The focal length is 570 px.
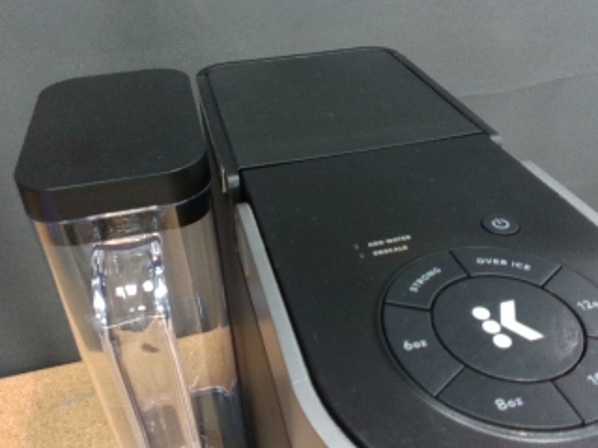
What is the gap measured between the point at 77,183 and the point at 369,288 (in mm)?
128

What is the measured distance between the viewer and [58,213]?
230 mm

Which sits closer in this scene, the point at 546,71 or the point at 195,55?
the point at 195,55

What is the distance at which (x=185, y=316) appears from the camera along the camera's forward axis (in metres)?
0.27

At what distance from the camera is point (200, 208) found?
247 mm

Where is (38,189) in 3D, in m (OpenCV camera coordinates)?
(-0.105, -0.013, 0.225)

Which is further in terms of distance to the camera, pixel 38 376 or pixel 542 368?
pixel 38 376

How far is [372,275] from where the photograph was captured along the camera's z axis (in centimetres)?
17.5

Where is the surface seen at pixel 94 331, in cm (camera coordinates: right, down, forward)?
(-9.7, 4.9, 26.2)

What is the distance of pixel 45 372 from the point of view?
20.95 inches

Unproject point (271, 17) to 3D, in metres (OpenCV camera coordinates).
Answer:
(-0.029, -0.164, 0.457)

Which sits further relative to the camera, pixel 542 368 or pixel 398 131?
pixel 398 131

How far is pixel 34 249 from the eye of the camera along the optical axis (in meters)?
0.49

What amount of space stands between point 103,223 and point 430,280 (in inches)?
5.39

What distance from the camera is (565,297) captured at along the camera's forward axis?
0.533ft

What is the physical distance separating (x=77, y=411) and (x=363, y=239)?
1.335 ft

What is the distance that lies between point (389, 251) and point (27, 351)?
465 mm

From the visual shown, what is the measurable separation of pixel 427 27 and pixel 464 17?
0.120 feet

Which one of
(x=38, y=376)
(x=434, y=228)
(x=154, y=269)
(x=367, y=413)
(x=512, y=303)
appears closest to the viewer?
(x=367, y=413)

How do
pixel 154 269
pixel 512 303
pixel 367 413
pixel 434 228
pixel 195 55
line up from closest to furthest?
pixel 367 413
pixel 512 303
pixel 434 228
pixel 154 269
pixel 195 55

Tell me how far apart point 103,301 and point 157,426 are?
0.220ft

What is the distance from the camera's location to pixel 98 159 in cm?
24.1

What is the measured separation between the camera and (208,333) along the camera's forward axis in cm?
28.2
